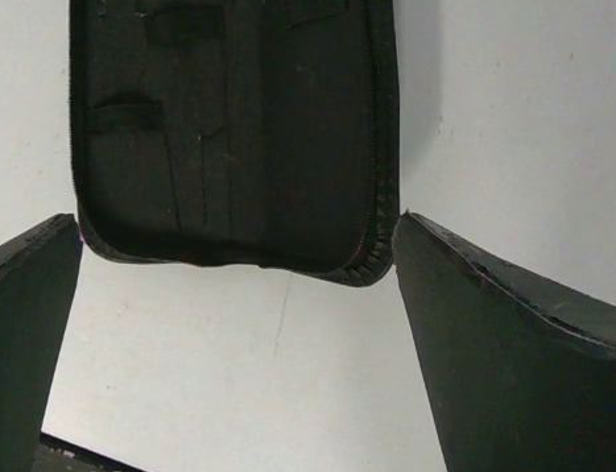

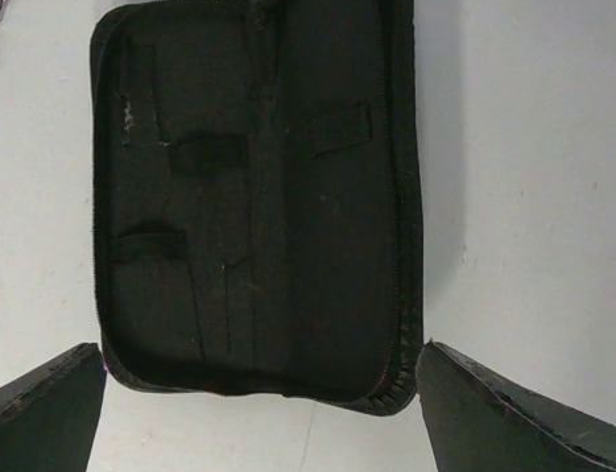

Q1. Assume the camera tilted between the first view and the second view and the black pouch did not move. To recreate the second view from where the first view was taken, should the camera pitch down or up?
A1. Up.

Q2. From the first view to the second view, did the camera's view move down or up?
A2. Up.

